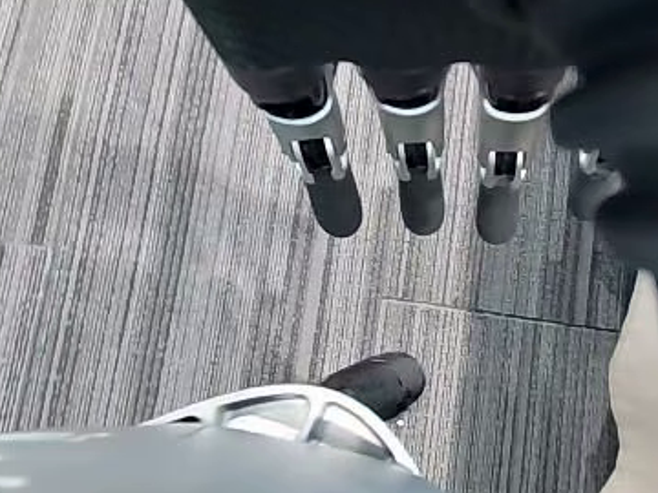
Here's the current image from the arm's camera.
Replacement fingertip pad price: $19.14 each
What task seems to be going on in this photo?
No clear task can be made out; the robot hand is just held open above the floor.
The spot at (463, 291) and the striped carpet @ (46, 108): distance (millimetres)?
427 millimetres
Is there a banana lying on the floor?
No, there isn't.
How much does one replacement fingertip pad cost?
One replacement fingertip pad costs $19.14.
camera to the spot at (33, 227) distance pls
[millimetres]
561 millimetres
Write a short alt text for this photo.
Jointed robot fingers with dark tips hang over a grey striped carpet, with a dark shoe-like shape below.
